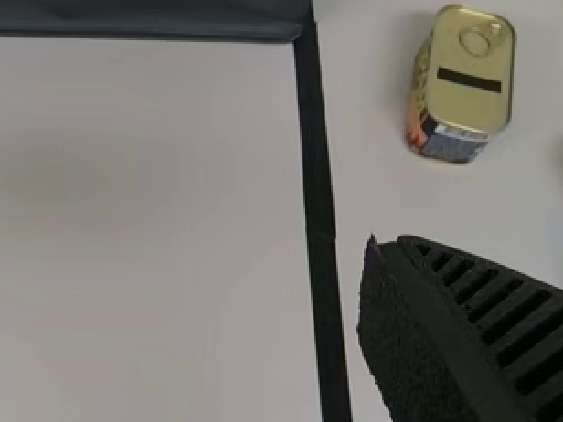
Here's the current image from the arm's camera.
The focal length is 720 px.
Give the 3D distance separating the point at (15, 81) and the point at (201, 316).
Approx. 21.8 cm.
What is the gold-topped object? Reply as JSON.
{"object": "can"}
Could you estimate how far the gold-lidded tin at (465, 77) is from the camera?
Approx. 49.7 cm.
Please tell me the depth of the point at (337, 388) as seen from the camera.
Approx. 44.3 cm.
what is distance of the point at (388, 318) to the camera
Approx. 10.7 cm.
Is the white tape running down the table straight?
The tape is black, and roughly straight.
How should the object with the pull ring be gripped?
Grip it gently by its opposite sides, keeping clear of the pull ring so it doesn't open.
